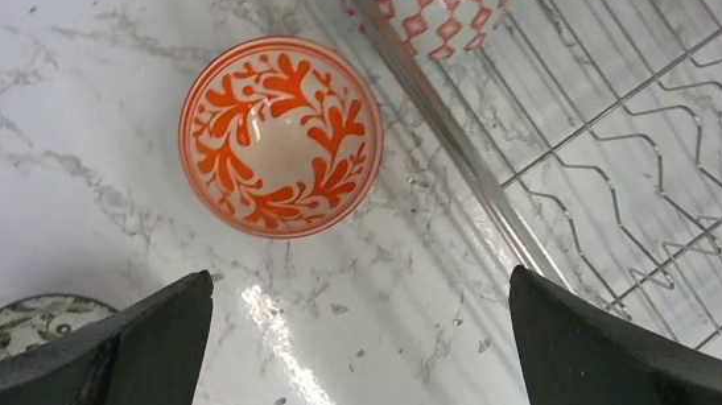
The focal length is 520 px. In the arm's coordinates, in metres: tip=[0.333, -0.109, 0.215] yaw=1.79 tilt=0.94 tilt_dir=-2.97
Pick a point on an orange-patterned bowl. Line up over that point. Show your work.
Orange-patterned bowl: at (283, 135)
Where the gripper would land: (344, 259)
Error right in the picture ≈ -0.040 m
Error up in the picture ≈ 0.082 m
Picture right, in the arm's axes = (cos(yaw), sin(yaw)) = (cos(1.79), sin(1.79)) = (-0.217, 0.976)
Picture up, in the arm's axes = (-sin(yaw), cos(yaw)) = (-0.976, -0.217)
Move = error right * picture right + error up * picture up = -0.040 * (-0.217, 0.976) + 0.082 * (-0.976, -0.217) = (-0.071, -0.057) m
Target = tip + move = (0.333, -0.109) + (-0.071, -0.057) = (0.262, -0.166) m
Length of the move = sqrt((-0.071)^2 + (-0.057)^2) = 0.091 m
Already lined up (within 0.02 m)? 0.091 >= 0.02, so no
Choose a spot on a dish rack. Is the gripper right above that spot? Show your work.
Dish rack: at (609, 127)
Where the gripper would land: (344, 259)
Error right in the picture ≈ 0.191 m
Error up in the picture ≈ 0.094 m
Picture right, in the arm's axes = (cos(yaw), sin(yaw)) = (cos(1.79), sin(1.79)) = (-0.217, 0.976)
Picture up, in the arm's axes = (-sin(yaw), cos(yaw)) = (-0.976, -0.217)
Move = error right * picture right + error up * picture up = 0.191 * (-0.217, 0.976) + 0.094 * (-0.976, -0.217) = (-0.133, 0.166) m
Target = tip + move = (0.333, -0.109) + (-0.133, 0.166) = (0.200, 0.057) m
Length of the move = sqrt((-0.133)^2 + 0.166^2) = 0.213 m
Lined up (within 0.02 m)? 0.213 >= 0.02, so no
